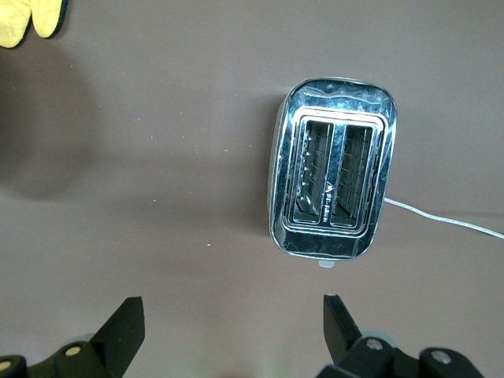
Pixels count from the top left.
For pointing at the toaster, the required shift in the wrist image is up.
Depth-wise, along the approach, the toaster lies in front of the fingers by 253 mm.
Aligning the TCP with the toaster requires a shift to the right.
